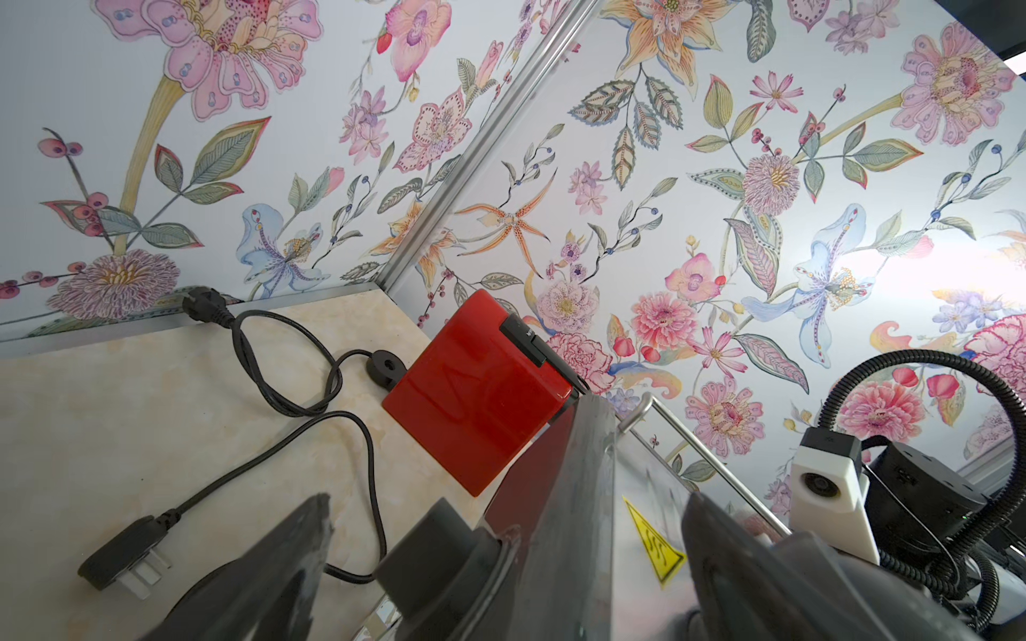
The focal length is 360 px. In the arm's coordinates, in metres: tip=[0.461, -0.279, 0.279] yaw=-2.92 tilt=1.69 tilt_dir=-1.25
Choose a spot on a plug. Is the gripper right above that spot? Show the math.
Plug: pixel (204, 303)
Spot straight below the gripper: below the picture
Error right in the picture ~ -0.230 m
Error up in the picture ~ 0.290 m
Picture right, in the arm's axes = (cos(yaw), sin(yaw)) = (cos(-2.92), sin(-2.92)) = (-0.976, -0.220)
Picture up, in the arm's axes = (-sin(yaw), cos(yaw)) = (0.220, -0.976)
Move = error right * picture right + error up * picture up = -0.230 * (-0.976, -0.220) + 0.290 * (0.220, -0.976) = (0.288, -0.232) m
Target = tip + move = (0.461, -0.279) + (0.288, -0.232) = (0.749, -0.511) m
Length of the move = sqrt(0.288**2 + (-0.232)**2) = 0.370 m
Lined up (within 0.02 m)? 0.370 >= 0.02, so no
